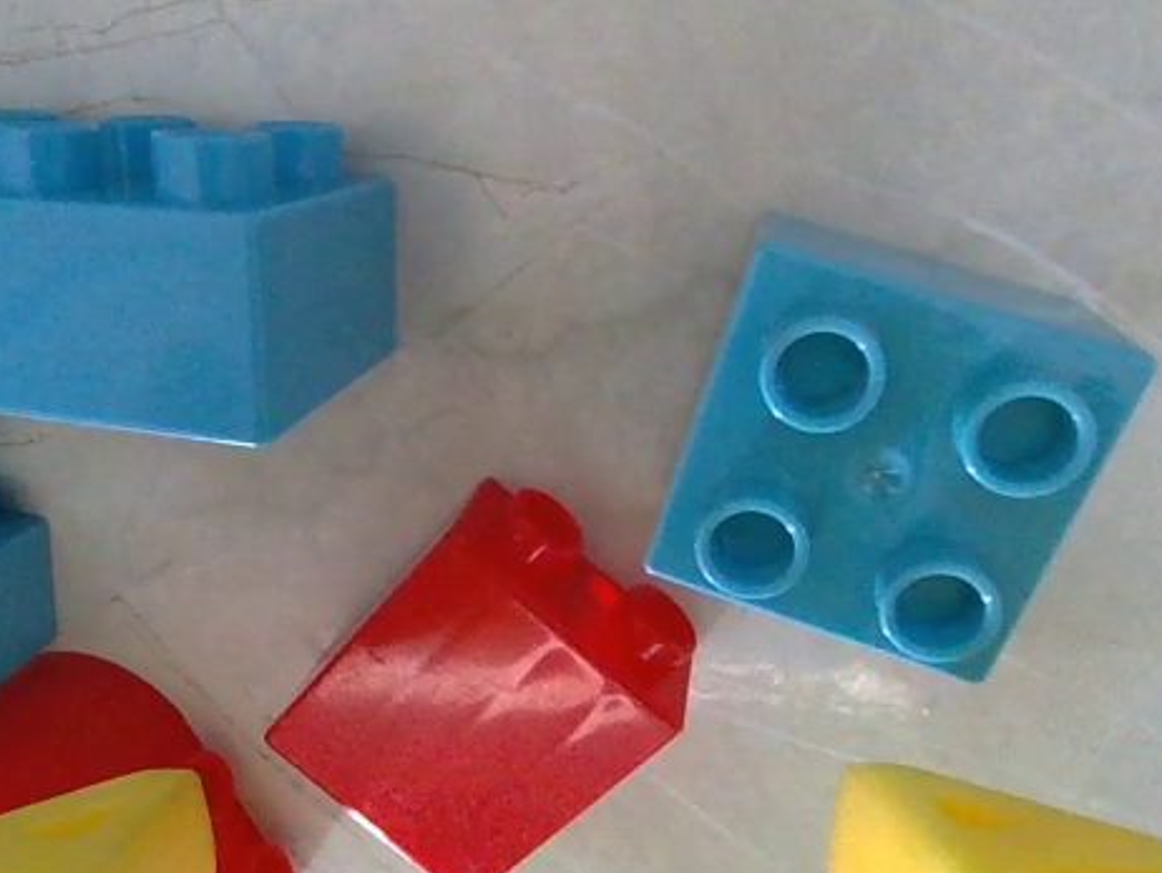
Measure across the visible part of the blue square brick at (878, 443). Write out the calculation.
True span ≈ 3.1 cm
Endpoints: (706, 384), (1075, 511)
Span in the image = sqrt((1075 - 706)^2 + (511 - 384)^2) = 390 px
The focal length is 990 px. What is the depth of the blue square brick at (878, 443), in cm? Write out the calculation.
Depth = focal length * true span / span in the image = 990 * 3.1 / 390 = 7.9 cm
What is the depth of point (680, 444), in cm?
10.6
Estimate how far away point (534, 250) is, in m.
0.102
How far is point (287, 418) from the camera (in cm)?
8.5
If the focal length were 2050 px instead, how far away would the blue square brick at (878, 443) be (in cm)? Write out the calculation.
Depth = focal length * true span / span in the image = 2050 * 3.1 / 390 = 16.3 cm
